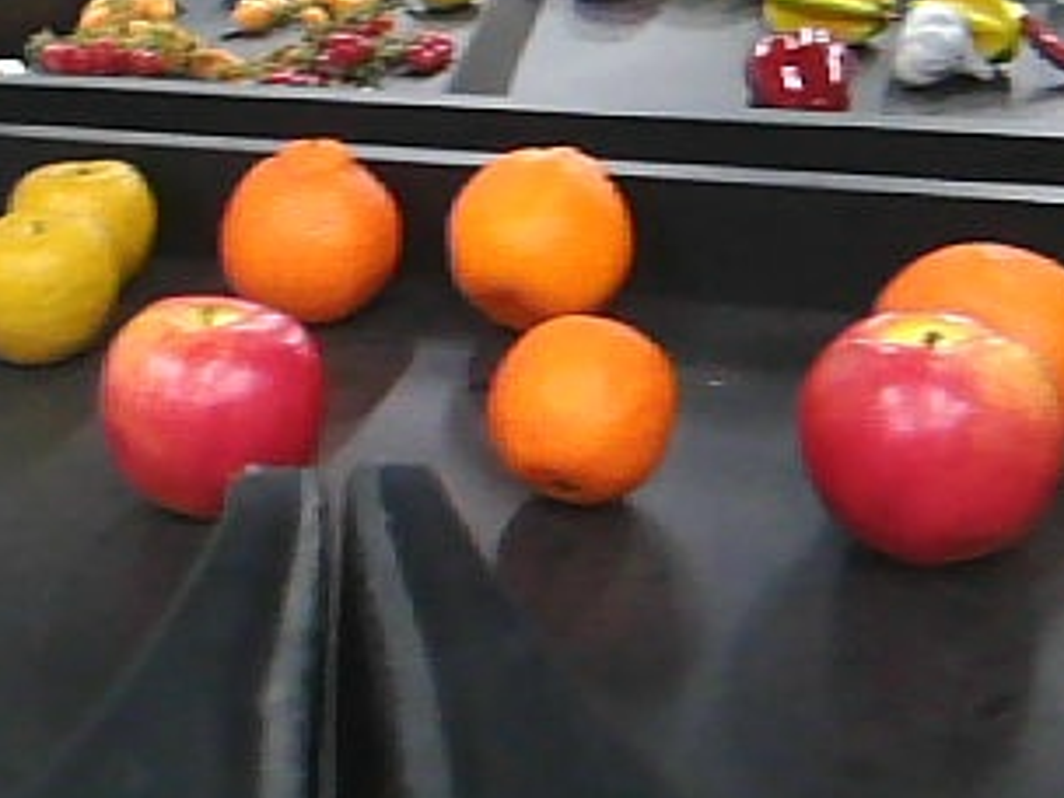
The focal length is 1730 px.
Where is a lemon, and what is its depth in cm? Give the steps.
Position in the image: (36, 271)
Edge pixels: (31, 216), (43, 363)
Span in the image = √((43 - 31)² + (363 - 216)²) = 147 px
True span ≈ 7.5 cm
Distance from the camera = focal length × true span / span in the image = 1730 × 7.5 / 147 = 88.3 cm
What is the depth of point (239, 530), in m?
0.103
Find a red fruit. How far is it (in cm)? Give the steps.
Position in the image: (932, 428)
Edge pixels: (932, 316), (932, 561)
Span in the image = 561 - 316 = 245 px
True span ≈ 9.2 cm
Distance from the camera = focal length × true span / span in the image = 1730 × 9.2 / 245 = 65.0 cm
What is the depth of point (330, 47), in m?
1.382
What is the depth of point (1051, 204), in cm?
84.4
